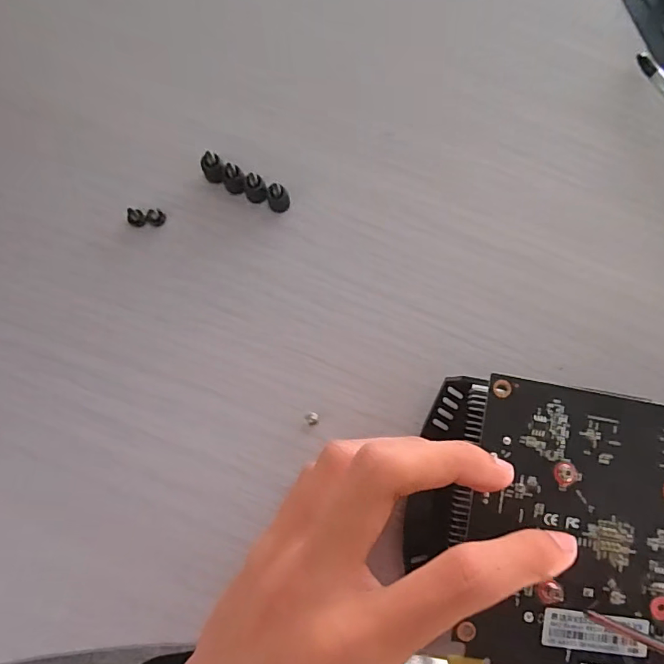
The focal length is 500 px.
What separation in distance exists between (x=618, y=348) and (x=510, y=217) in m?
0.079

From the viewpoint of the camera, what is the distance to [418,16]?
10.61 inches

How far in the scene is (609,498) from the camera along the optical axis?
0.545 feet

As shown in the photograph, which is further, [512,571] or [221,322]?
[221,322]

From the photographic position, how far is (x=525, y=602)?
0.157 meters

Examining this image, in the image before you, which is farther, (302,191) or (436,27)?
(436,27)

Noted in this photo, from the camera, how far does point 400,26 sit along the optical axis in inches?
10.53

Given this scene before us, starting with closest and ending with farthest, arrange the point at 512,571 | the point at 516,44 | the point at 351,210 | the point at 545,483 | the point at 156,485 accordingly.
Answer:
the point at 512,571, the point at 545,483, the point at 156,485, the point at 351,210, the point at 516,44

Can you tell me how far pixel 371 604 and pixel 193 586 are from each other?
0.096m

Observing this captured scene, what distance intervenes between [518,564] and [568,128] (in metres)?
0.211

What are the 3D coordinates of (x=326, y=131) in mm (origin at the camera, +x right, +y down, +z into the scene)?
(-1, -88, 248)

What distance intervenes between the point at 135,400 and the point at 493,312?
16.1cm

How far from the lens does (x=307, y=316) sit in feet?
0.731

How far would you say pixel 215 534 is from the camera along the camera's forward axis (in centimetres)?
20.0

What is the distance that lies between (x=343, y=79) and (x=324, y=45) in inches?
0.79

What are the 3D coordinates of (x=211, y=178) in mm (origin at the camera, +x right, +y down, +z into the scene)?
(-50, -63, 234)

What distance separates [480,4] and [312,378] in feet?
0.676

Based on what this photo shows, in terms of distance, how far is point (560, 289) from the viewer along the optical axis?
227 millimetres

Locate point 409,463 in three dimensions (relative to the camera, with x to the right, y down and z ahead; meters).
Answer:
(0.023, 0.040, 0.143)

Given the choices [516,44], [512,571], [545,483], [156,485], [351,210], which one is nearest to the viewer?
[512,571]

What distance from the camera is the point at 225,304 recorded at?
223 mm

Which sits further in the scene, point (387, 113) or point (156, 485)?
point (387, 113)

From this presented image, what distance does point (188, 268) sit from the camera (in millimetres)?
227
